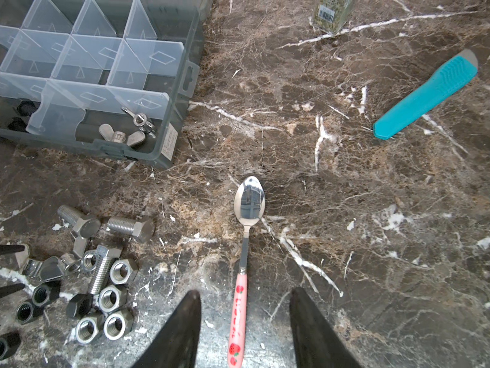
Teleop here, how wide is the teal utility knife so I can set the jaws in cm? 2.8 centimeters.
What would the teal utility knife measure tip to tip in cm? 15.4 centimeters.
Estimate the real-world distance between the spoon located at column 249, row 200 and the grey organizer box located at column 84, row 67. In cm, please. 27.8 centimeters.
